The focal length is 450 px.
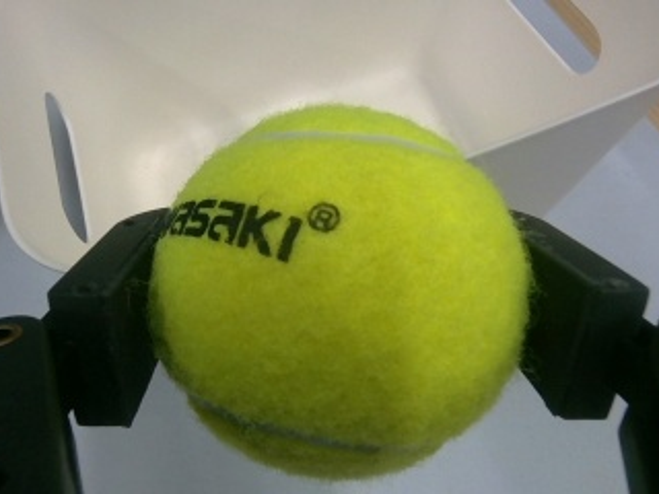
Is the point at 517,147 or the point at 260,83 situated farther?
the point at 260,83

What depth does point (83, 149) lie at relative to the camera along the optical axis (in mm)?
232

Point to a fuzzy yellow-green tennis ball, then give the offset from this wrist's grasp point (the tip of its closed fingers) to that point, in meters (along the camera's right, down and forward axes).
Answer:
[336,295], offset (0.001, 0.001, -0.046)

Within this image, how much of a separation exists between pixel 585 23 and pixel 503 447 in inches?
14.16

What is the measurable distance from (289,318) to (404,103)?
0.306 meters

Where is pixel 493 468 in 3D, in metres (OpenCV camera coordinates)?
(0.085, 0.115, 0.239)

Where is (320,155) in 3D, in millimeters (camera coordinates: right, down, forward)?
(-2, -15, 74)

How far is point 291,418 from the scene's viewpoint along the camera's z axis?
0.068 metres

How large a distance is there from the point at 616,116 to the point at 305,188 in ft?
0.492

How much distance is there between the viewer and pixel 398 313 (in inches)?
2.64

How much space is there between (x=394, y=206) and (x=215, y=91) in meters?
0.273

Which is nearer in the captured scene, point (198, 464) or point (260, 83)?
point (198, 464)

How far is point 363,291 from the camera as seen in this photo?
0.067 meters

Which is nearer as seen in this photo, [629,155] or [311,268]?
[311,268]

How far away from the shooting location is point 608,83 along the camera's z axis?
223mm

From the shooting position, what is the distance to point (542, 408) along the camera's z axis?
9.95 inches

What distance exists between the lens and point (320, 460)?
0.073m

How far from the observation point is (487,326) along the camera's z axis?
0.073 m
